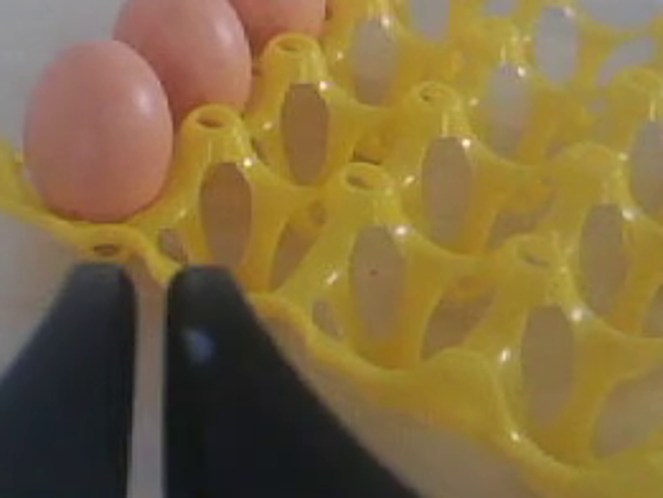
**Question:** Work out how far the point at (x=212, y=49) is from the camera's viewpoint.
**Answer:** Roughly 0.31 m

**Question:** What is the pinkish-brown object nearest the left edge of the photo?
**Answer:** An egg

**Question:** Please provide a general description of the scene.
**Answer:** A yellow plastic egg tray with raised, perforated posts fills much of the view, resting on a pale surface. Three pinkish-brown eggs are visible in a row at the upper left, while the other visible positions in the tray appear empty. Two dark gripper fingers extend into the frame from the lower left.

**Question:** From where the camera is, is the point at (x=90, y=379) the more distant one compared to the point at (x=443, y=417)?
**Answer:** No

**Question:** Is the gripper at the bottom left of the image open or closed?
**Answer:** The gripper is nearly closed, with only a narrow gap between its two fingers.

